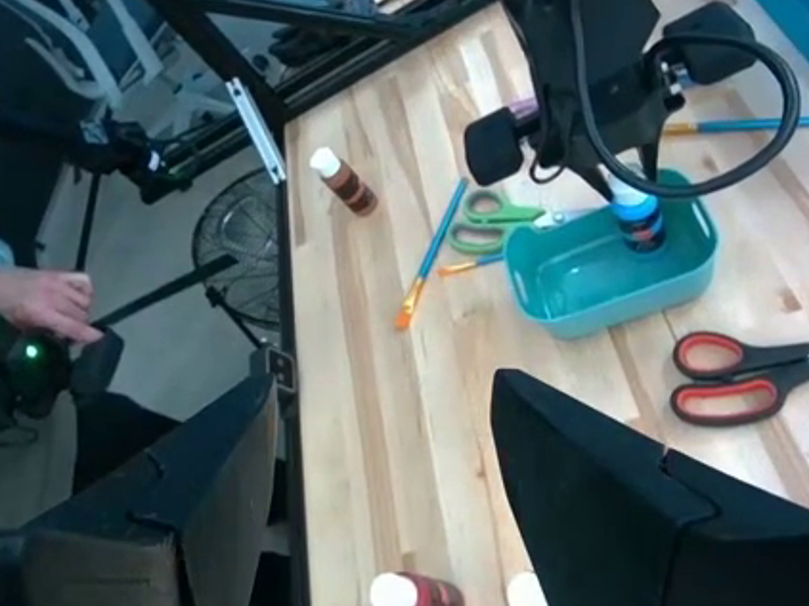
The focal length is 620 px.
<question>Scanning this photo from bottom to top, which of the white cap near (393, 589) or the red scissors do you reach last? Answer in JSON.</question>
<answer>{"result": "the red scissors"}</answer>
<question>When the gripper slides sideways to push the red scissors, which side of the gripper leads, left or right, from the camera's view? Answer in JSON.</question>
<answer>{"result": "right"}</answer>
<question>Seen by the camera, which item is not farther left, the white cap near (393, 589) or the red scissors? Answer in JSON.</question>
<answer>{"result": "the red scissors"}</answer>
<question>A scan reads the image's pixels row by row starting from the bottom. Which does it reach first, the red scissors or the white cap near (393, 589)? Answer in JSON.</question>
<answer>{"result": "the white cap"}</answer>
